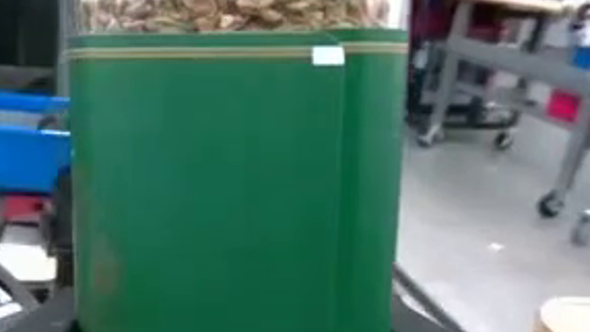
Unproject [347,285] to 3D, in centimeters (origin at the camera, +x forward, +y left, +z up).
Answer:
(8.4, -0.6, -1.5)

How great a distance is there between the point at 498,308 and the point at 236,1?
2645 millimetres

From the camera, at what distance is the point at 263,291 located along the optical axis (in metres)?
0.083

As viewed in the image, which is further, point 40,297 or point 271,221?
point 40,297

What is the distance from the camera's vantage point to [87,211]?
0.276ft

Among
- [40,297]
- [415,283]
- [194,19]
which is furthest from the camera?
[415,283]

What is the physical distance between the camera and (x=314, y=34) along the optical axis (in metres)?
0.080

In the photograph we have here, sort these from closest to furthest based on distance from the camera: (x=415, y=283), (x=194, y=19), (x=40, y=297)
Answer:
(x=194, y=19), (x=40, y=297), (x=415, y=283)

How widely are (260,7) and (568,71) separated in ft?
12.186

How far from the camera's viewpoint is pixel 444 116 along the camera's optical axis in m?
4.730

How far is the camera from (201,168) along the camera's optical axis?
0.082 meters

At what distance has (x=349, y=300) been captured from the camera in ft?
0.277

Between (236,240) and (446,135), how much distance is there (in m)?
4.791

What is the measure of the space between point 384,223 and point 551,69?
12.423 feet

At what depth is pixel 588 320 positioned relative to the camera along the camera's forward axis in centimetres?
32.7

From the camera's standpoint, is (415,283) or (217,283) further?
(415,283)

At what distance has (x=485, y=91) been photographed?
4.424m

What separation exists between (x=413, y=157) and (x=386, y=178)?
418.8 cm

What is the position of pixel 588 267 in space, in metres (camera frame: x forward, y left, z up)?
(3.038, -1.196, -0.429)

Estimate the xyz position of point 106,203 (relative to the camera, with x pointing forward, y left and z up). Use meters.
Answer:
(0.082, 0.024, -0.005)

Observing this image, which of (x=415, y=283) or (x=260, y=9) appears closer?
(x=260, y=9)

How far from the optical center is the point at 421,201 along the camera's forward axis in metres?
3.502

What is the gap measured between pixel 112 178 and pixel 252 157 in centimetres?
1.8
